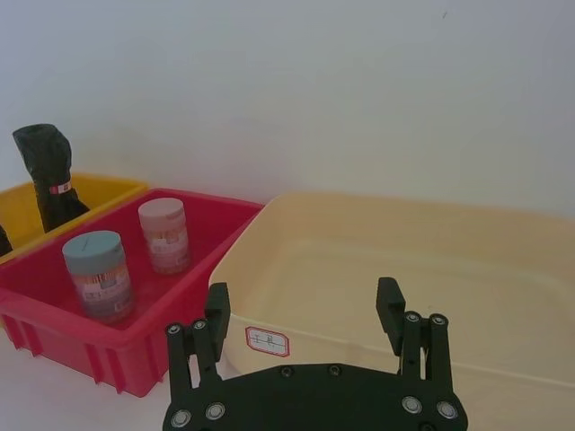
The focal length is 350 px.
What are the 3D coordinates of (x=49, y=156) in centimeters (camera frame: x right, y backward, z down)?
(-28.5, -41.6, -7.0)

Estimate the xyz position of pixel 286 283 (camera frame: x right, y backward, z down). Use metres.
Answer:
(-0.004, -0.414, 0.080)

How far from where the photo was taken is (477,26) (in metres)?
0.324

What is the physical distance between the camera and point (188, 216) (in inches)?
18.87

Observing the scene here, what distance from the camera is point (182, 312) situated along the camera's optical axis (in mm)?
292

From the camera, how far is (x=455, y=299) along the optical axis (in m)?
0.377

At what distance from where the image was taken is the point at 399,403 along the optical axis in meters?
0.102

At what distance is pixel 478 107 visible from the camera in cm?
35.6

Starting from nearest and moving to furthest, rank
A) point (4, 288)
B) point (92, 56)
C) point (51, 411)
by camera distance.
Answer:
1. point (51, 411)
2. point (4, 288)
3. point (92, 56)

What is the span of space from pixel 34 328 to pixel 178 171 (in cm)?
28.4

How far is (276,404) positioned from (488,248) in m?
0.395

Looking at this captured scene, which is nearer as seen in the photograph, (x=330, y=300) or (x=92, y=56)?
(x=330, y=300)

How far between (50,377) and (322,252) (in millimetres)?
315

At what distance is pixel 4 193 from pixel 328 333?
47.7cm

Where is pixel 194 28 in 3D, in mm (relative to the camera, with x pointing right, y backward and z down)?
(-112, -415, -222)

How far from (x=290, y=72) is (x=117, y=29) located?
0.237 m

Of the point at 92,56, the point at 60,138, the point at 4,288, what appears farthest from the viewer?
the point at 92,56

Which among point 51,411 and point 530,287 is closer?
point 51,411

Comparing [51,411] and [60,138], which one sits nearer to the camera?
[51,411]

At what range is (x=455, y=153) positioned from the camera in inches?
15.14

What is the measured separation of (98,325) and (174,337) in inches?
5.69

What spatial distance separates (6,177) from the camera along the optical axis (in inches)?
24.71

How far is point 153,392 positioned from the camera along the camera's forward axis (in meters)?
0.278
